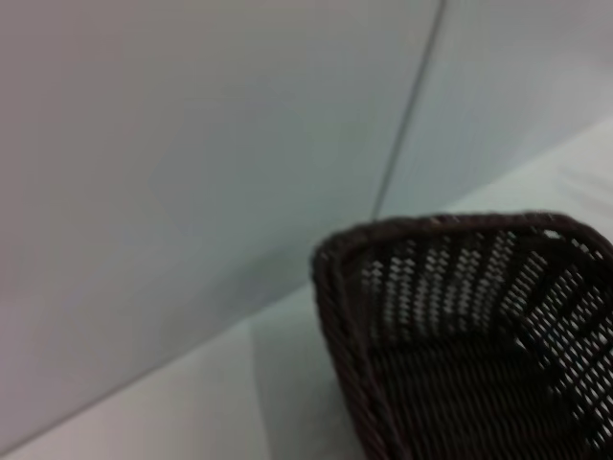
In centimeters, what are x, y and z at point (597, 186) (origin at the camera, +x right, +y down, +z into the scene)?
(40.1, -6.2, 79.6)

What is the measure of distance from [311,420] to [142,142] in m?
0.29

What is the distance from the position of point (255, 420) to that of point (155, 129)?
27.9 cm

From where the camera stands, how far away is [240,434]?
0.49 meters

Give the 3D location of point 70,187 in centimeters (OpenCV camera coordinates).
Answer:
(-12.5, -2.5, 32.0)

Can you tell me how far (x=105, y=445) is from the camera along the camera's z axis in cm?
46.7

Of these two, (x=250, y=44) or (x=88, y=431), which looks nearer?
(x=250, y=44)

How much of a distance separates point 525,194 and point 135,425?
0.55m

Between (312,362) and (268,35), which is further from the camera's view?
(312,362)

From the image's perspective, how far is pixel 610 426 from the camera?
20.67 inches

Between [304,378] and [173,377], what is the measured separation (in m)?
0.12

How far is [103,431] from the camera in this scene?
1.558 feet

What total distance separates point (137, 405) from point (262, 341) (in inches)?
5.02

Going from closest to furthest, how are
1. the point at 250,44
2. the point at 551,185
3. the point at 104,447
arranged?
1. the point at 250,44
2. the point at 104,447
3. the point at 551,185

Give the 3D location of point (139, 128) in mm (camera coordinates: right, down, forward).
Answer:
(-89, -57, 324)

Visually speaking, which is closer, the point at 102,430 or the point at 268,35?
the point at 268,35

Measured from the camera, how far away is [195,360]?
53.3 cm

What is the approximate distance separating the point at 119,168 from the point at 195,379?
252mm

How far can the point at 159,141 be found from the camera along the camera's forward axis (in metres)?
0.34

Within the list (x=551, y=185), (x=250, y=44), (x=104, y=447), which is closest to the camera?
(x=250, y=44)

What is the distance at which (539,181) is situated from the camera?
78.7 centimetres

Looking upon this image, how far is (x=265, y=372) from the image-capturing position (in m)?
0.54

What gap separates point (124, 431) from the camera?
1.563 ft
